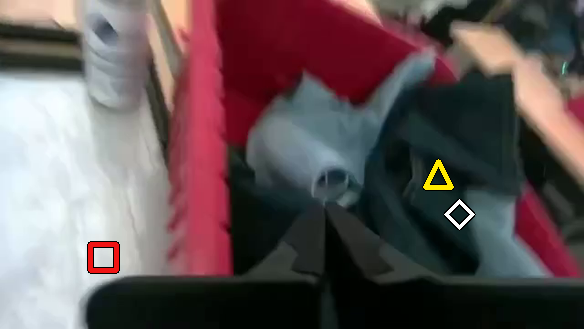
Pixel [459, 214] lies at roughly 32.8 cm from the camera.
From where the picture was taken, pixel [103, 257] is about 31.4 cm away.
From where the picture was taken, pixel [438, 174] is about 35.3 cm away.
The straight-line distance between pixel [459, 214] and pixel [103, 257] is 39.2 cm.
